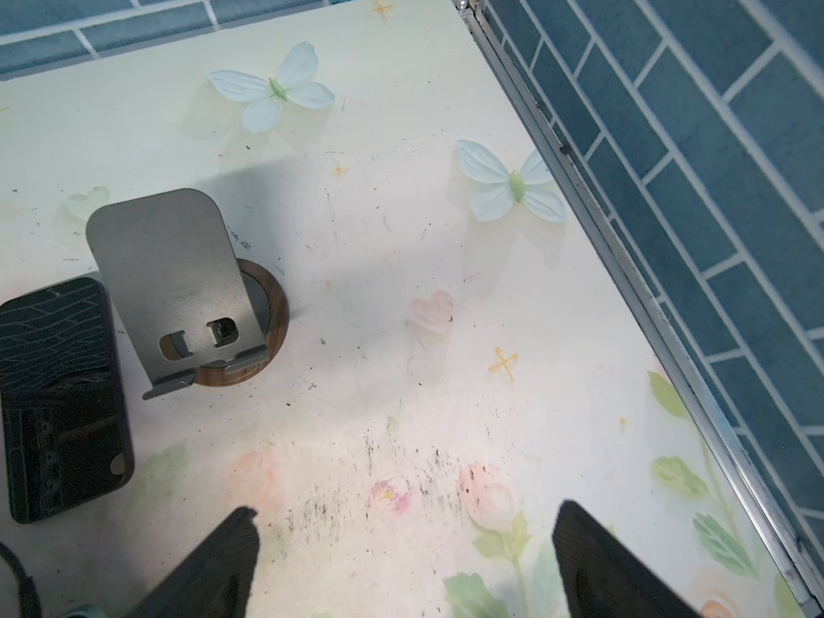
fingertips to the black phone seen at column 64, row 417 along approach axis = 12.6 centimeters
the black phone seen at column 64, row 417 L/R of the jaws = left
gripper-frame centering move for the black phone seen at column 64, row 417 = 22.7 centimeters left, then 7.2 centimeters down
